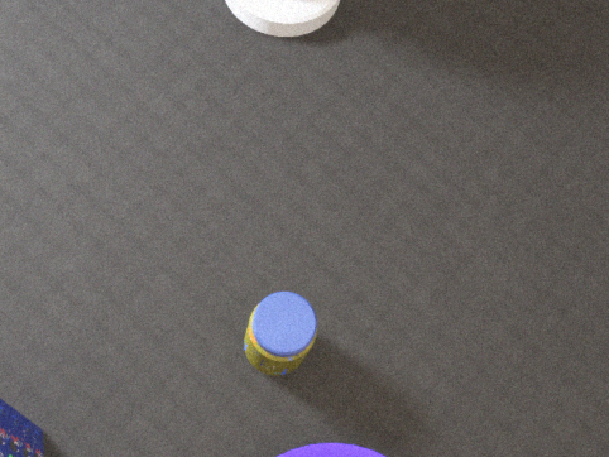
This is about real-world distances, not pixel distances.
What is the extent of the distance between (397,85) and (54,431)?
506 mm

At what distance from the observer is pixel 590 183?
0.938 metres

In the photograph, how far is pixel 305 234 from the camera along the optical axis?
2.874ft

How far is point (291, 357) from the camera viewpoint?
75.2 centimetres

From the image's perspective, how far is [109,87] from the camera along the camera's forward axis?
904 millimetres

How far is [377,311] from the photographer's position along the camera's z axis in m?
0.858

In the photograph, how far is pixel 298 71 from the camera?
940mm

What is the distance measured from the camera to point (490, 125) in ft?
3.107

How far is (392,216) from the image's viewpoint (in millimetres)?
895

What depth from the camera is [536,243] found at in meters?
0.905

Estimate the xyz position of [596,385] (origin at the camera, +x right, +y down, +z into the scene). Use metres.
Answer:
(0.295, 0.159, 0.860)

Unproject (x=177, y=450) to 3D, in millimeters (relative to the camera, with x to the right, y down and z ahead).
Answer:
(-116, 203, 789)

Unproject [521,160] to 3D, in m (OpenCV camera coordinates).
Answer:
(0.240, -0.075, 0.937)
